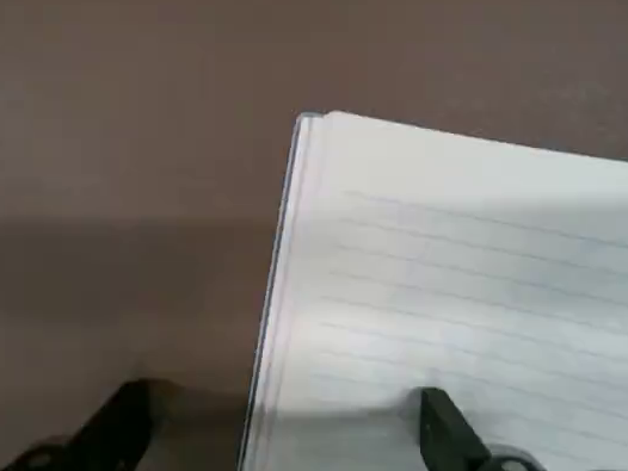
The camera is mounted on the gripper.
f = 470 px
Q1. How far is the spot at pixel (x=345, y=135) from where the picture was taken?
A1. 0.135m from the camera.

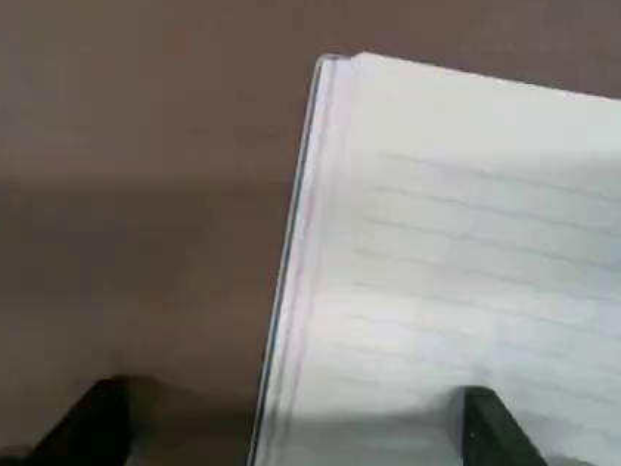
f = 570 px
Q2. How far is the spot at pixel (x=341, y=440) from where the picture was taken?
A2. 0.144m from the camera.

